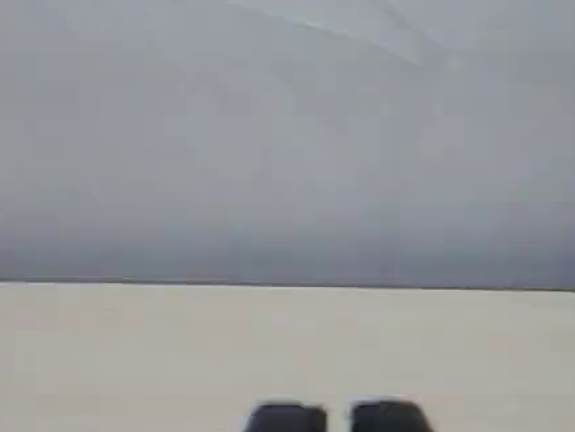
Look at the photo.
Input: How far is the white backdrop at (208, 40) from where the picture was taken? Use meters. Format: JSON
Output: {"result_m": 0.678}
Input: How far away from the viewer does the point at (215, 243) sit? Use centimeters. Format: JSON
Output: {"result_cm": 72.2}
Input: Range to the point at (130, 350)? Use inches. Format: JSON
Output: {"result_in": 24.1}
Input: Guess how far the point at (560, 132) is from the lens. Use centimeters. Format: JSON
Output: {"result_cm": 68.7}
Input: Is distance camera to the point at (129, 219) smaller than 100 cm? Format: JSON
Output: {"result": true}
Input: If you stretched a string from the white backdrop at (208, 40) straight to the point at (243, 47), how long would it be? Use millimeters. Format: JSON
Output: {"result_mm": 20}
